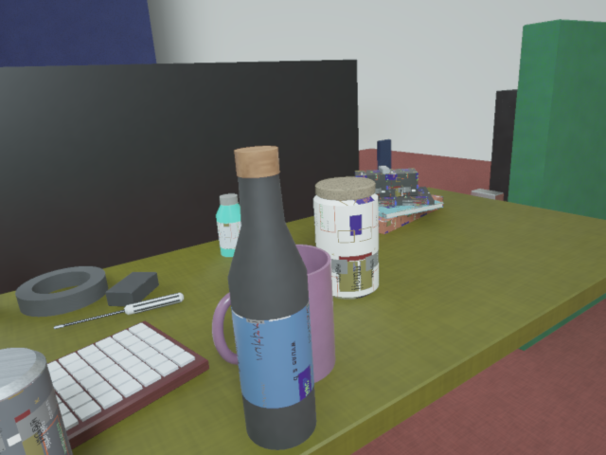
Give me the direct distance from the jar at (348, 233) to the bottle at (228, 224). Measure in metres. No need to be exact. 0.26 m.
How far does pixel (134, 386) lie from the point of view of this shot (metres)? No need to be exact. 0.40 m.
How distant is pixel (306, 391) from pixel (134, 386) (metres)? No need to be exact. 0.17 m.
How far apart are pixel (395, 184) and pixel (41, 249) in real space, point to point (metres)? No need to be exact. 0.77 m.
